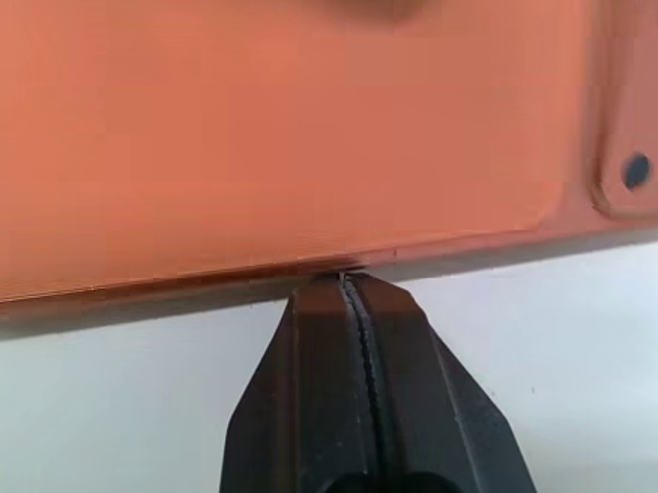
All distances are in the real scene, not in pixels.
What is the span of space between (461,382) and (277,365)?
0.021 m

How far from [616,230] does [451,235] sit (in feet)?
0.111

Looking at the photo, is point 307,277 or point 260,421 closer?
point 260,421

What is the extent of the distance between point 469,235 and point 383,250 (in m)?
0.016

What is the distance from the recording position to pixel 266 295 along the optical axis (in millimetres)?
96

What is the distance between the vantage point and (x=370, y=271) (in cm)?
10.0

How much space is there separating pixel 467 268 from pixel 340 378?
5.2 cm

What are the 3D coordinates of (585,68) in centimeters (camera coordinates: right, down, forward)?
(4.2, -3.0, 10.1)

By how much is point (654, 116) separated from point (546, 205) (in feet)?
0.083

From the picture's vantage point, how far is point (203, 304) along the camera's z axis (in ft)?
0.308

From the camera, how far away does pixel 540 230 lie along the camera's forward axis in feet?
0.343

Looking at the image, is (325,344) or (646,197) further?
(646,197)

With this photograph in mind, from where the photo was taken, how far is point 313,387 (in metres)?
0.065

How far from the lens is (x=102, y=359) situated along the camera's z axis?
8.8cm

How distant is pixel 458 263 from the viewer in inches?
4.32

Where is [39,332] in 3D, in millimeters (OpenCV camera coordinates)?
(-43, 13, 85)

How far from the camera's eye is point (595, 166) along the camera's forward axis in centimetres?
10.6

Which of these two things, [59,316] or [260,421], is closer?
[260,421]

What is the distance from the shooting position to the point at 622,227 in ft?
0.364

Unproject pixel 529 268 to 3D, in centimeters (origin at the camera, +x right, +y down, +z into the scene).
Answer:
(3.8, 0.4, 11.6)

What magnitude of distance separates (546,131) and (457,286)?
31mm
